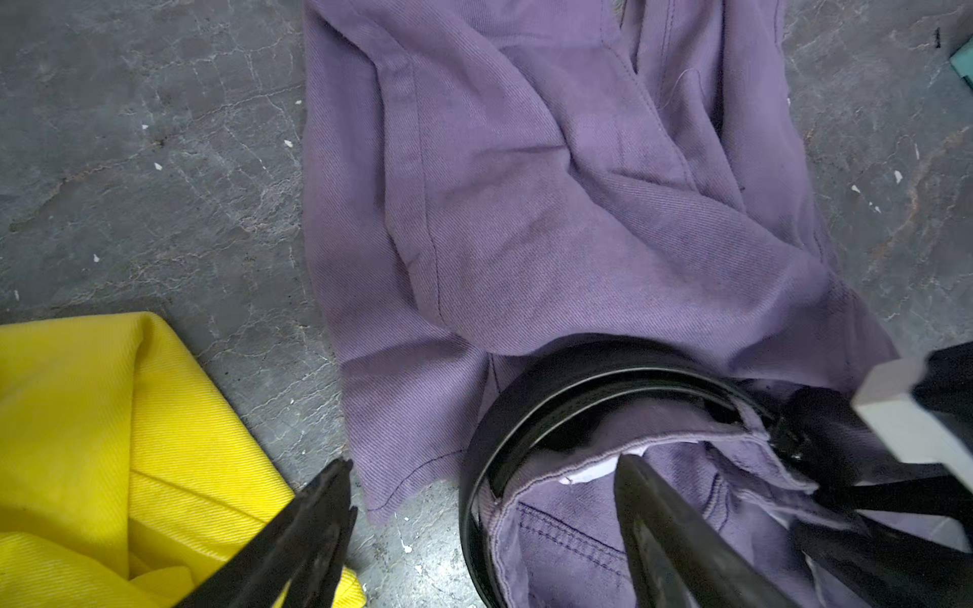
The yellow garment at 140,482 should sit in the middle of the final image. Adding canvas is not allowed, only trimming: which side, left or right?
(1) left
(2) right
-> 2
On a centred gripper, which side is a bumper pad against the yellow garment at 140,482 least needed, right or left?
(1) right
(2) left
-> 1
